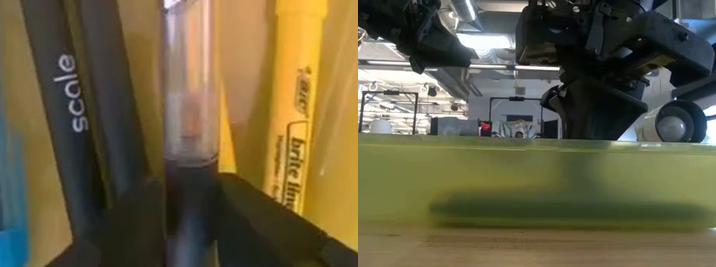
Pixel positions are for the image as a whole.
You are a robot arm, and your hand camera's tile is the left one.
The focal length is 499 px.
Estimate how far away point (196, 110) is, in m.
0.10
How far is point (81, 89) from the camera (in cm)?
11.0
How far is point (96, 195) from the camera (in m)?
0.11
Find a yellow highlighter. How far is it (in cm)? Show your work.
Pixel: (303, 46)
Edges: (276, 27), (322, 31)
Apparent size = sqrt((322 - 276)^2 + (31 - 27)^2) = 46 px
Physical size ≈ 1.0 cm
Distance = focal length * physical size / apparent size = 499 * 1.0 / 46 = 10.8 cm
